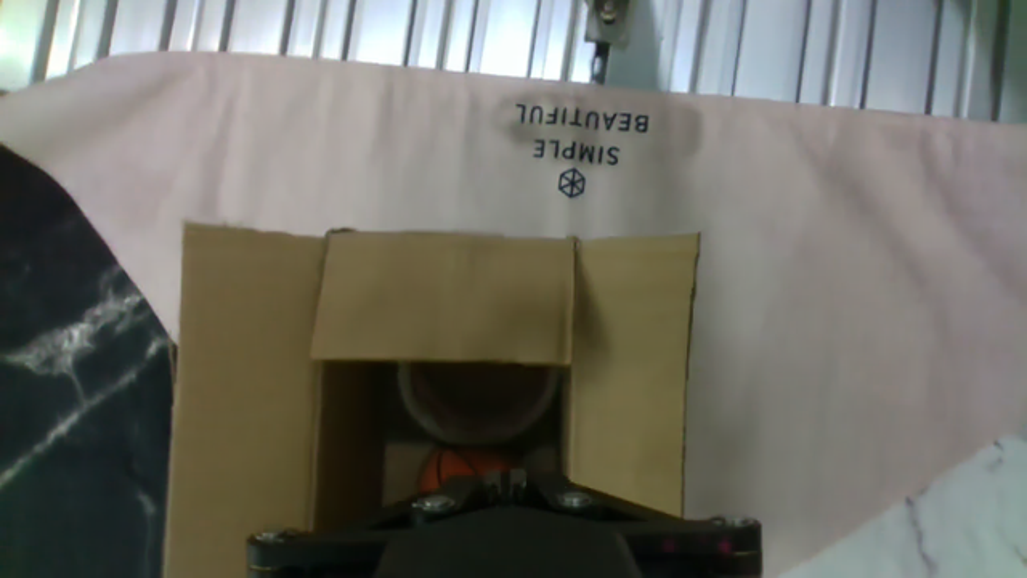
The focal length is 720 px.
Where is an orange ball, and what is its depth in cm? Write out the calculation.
Position in the image: (451, 463)
Endpoints: (420, 474), (500, 451)
Apparent size = √((500 − 420)² + (474 − 451)²) = 83 px
Physical size ≈ 4.5 cm
Distance from the camera = focal length × physical size / apparent size = 720 × 4.5 / 83 = 39.0 cm
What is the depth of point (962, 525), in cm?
42.3
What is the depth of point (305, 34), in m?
0.47
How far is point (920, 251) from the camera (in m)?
0.43
